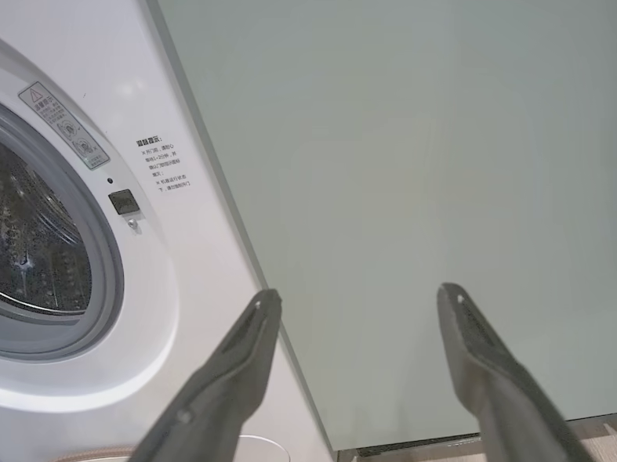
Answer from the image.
What depth would a depth sensor at the camera report for the point at (314,328)? No need to be exact.

42 cm

How far does the point at (263,271) lie from the point of view of this shot? No need to be exact.

39 cm

the point at (600,192) vs the point at (20,331), which is further away

the point at (20,331)

Let me know the depth of the point at (131,98). No need to be exact.

33 cm

depth from camera for the point at (543,240)
No need to be exact.

34 cm

